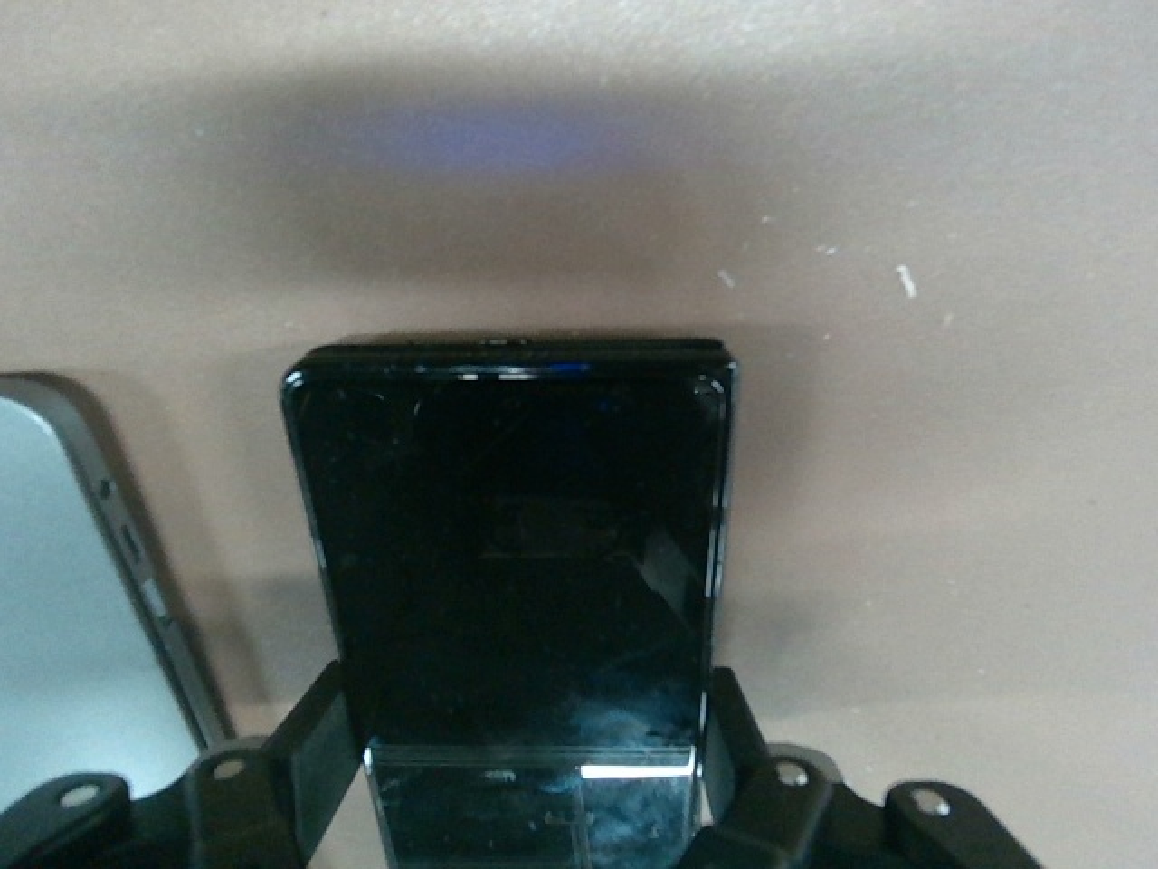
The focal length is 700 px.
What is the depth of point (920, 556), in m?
0.136
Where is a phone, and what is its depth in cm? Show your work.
Position in the image: (516, 498)
Edges: (330, 603), (713, 603)
Apparent size = 713 − 330 = 383 px
Physical size ≈ 7.0 cm
Distance = focal length × physical size ÷ apparent size = 700 × 7.0 ÷ 383 = 12.8 cm
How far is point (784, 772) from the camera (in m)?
0.108
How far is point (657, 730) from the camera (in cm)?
13.7
